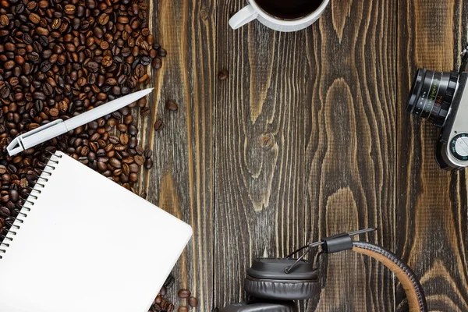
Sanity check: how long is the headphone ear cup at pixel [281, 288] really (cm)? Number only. 6.5
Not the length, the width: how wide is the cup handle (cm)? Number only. 1.3
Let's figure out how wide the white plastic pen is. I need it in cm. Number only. 0.9
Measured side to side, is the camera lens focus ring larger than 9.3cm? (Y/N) N
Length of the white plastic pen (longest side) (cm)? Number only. 14.5
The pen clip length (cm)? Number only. 5.8
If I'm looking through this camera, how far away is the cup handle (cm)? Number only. 80.7
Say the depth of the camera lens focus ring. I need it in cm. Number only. 82.2
